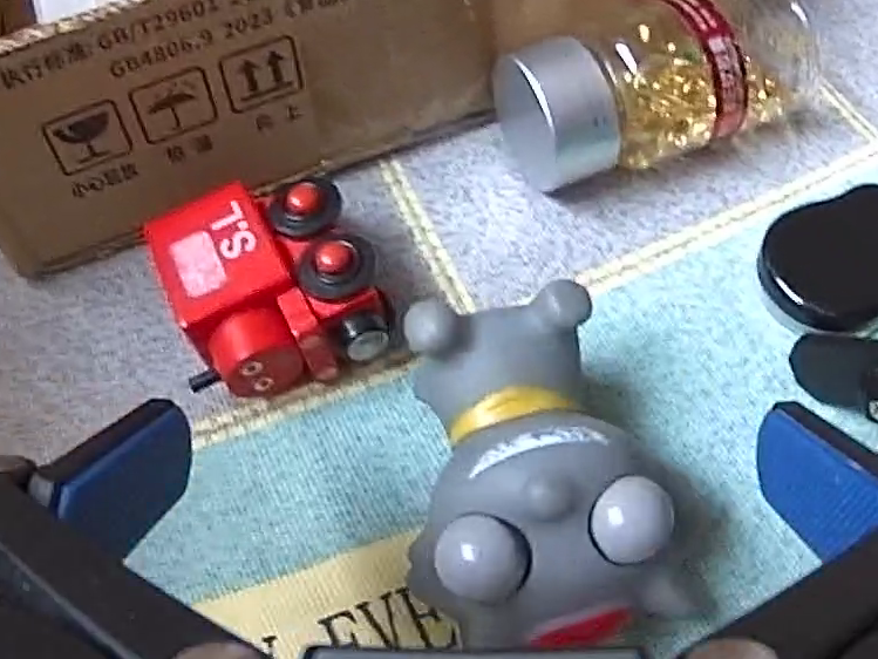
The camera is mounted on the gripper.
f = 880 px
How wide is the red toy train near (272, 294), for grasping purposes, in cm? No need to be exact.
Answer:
I'd put it at 5 centimetres.
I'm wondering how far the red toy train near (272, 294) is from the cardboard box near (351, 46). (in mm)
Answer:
Around 70 millimetres.
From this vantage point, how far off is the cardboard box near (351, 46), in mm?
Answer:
I'd estimate 228 millimetres.
